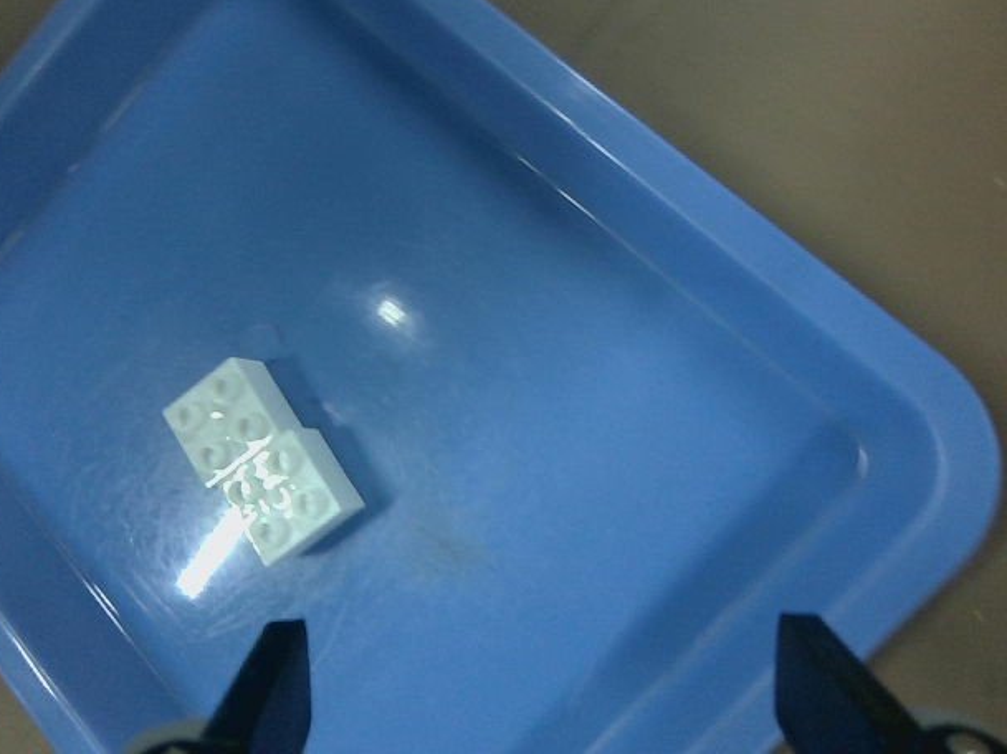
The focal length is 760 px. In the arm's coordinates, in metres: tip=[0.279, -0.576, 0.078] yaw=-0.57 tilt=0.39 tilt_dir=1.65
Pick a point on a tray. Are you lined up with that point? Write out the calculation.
Tray: pixel (630, 435)
Spot straight below the gripper: (584, 602)
Error right in the image ~ 0.017 m
Error up in the image ~ 0.050 m
Image right, in the arm's axes = (cos(yaw), sin(yaw)) = (cos(-0.57), sin(-0.57)) = (0.842, -0.540)
Image up, in the arm's axes = (-sin(yaw), cos(yaw)) = (0.540, 0.842)
Move = error right * image right + error up * image up = 0.017 * (0.842, -0.540) + 0.050 * (0.540, 0.842) = (0.041, 0.033) m
New position = tip + move = (0.279, -0.576) + (0.041, 0.033) = (0.320, -0.543) m
Length of the move = sqrt(0.041**2 + 0.033**2) = 0.053 m
Lined up (within 0.02 m)? 0.053 >= 0.02, so no
